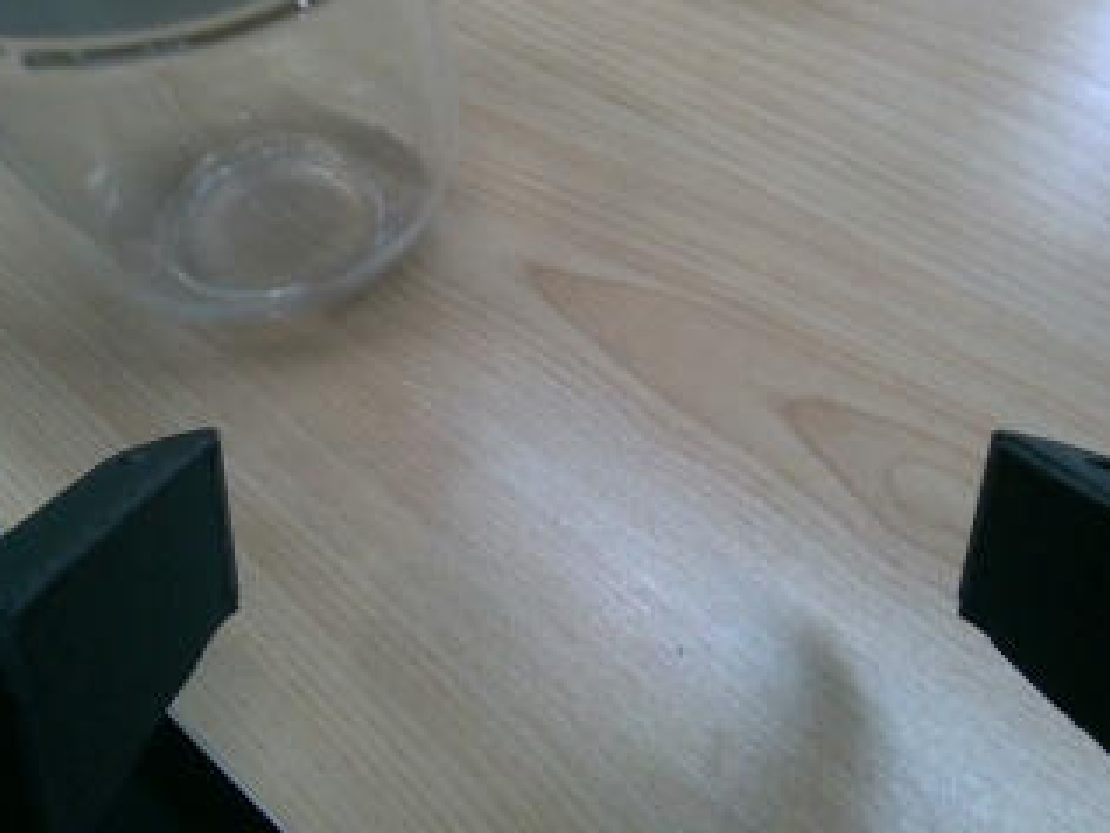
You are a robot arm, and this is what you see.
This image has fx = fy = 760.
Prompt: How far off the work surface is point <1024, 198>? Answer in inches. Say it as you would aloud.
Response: Zero inches

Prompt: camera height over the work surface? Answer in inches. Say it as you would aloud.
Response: Five inches

